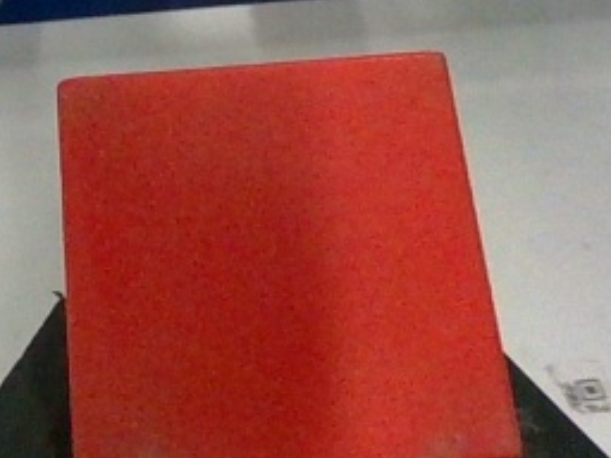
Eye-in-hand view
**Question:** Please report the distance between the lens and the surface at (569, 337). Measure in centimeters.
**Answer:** 37 cm.

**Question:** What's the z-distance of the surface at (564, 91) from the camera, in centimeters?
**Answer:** 45 cm.

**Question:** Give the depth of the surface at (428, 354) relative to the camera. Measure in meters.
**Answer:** 0.08 m.

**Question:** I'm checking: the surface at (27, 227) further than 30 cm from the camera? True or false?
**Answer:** True.

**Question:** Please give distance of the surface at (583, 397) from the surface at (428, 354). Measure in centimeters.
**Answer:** 29 cm.

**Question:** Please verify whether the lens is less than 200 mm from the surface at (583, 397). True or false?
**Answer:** False.

